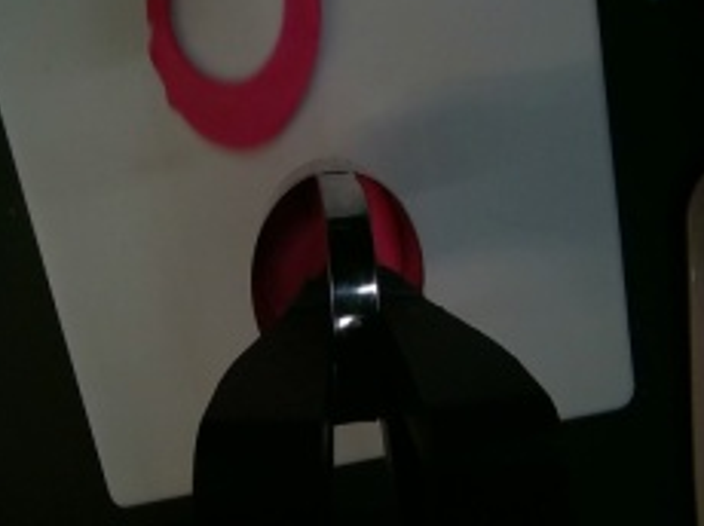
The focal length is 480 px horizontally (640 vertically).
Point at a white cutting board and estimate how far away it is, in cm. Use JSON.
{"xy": [460, 65], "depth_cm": 20.4}
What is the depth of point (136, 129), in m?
0.227
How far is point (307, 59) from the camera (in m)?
0.210
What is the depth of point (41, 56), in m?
0.227
